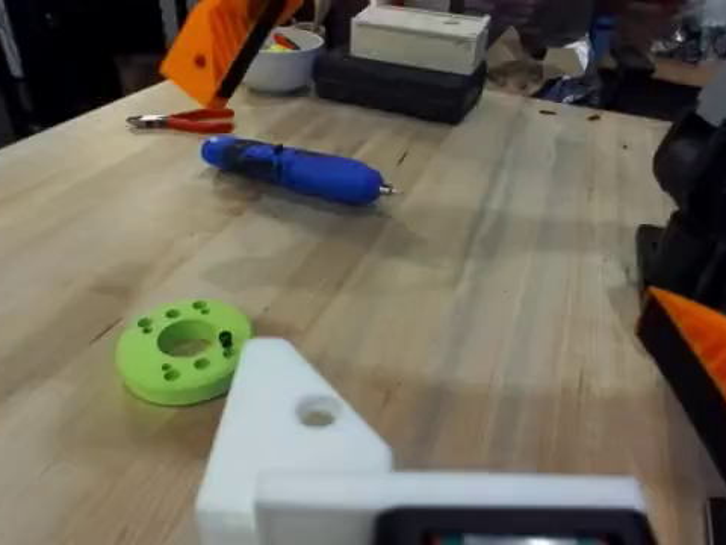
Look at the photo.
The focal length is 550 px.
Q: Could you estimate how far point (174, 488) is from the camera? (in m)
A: It's roughly 0.311 metres from the lens.
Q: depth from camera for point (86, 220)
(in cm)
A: 53.5 centimetres, roughly.
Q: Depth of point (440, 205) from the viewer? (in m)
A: Point (440, 205) sits about 0.591 metres away.
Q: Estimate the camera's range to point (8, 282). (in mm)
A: Roughly 453 millimetres from the viewpoint.
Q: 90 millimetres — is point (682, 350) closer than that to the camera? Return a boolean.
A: False
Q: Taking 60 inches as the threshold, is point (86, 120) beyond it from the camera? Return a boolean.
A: False
